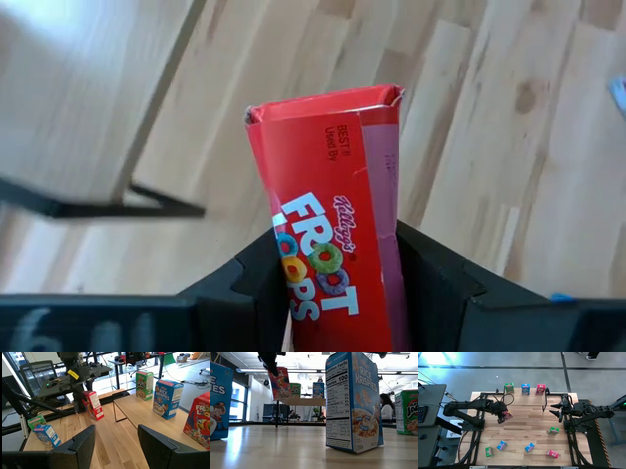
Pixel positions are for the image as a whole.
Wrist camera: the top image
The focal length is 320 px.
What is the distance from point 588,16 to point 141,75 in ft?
1.409

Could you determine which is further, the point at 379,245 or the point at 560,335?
the point at 379,245

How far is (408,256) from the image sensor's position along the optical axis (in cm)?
8.3

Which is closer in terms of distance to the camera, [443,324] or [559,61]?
[443,324]

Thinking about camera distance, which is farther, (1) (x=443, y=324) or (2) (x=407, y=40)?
(2) (x=407, y=40)

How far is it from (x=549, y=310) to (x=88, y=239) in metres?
0.380

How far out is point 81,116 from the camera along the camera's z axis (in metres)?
0.176

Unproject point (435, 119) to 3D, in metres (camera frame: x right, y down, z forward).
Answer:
(0.123, -0.060, 0.321)

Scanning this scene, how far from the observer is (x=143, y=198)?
0.319 metres

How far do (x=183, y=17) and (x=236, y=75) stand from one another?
15.1cm

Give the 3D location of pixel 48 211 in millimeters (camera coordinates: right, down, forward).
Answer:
(-119, 15, 140)

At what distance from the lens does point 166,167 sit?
323mm

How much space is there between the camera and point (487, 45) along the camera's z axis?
0.329 meters

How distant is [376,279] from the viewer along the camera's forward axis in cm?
7.0

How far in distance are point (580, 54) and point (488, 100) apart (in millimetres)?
110

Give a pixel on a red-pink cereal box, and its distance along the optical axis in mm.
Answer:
(333, 215), 70 mm

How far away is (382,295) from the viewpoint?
70mm

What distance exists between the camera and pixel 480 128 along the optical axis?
319 mm
